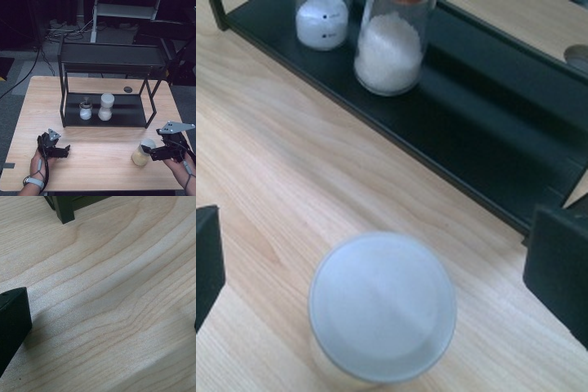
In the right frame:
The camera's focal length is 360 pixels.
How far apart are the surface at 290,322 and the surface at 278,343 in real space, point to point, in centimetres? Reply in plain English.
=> distance from the surface at 290,322 to the surface at 278,343 is roughly 1.7 cm
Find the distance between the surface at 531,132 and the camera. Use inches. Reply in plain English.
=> In camera coordinates, the surface at 531,132 has a depth of 14.6 in.
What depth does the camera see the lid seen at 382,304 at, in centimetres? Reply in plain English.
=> Along the camera's viewing axis, the lid seen at 382,304 is 14.0 cm out.
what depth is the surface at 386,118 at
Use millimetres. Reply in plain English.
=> The surface at 386,118 lies at roughly 352 mm from the camera.
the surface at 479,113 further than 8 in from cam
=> yes
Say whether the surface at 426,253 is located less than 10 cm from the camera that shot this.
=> no
